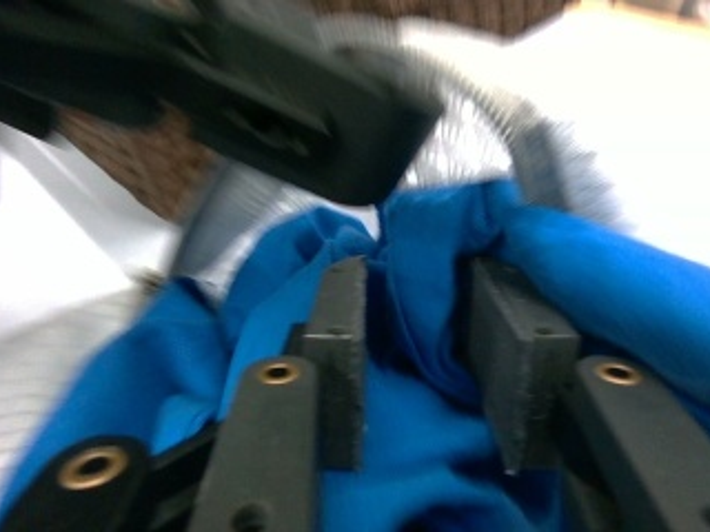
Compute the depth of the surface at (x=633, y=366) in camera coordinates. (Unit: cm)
The surface at (x=633, y=366) sits about 6.8 centimetres away.

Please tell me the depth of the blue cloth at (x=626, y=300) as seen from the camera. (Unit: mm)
70 millimetres or so.

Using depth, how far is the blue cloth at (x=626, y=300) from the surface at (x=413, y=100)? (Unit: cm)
4.3 centimetres

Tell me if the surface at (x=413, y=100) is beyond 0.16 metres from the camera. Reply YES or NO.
NO

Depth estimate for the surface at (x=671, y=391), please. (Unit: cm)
About 6.7 centimetres from the camera.

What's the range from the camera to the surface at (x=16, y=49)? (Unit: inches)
2.5 inches, roughly.

